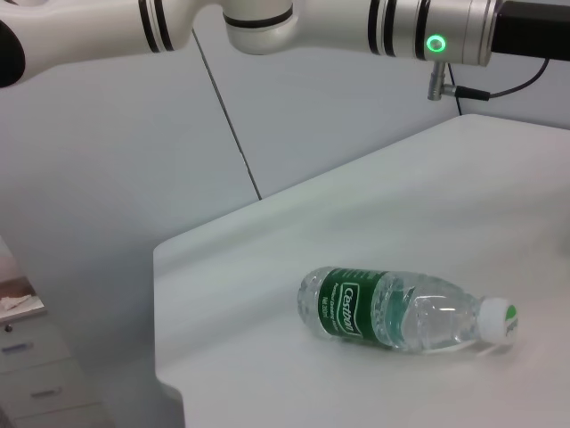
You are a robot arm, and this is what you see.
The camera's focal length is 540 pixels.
How wide is the bottle at column 406, row 311 from the gripper's point of view? Answer: 6.1 centimetres
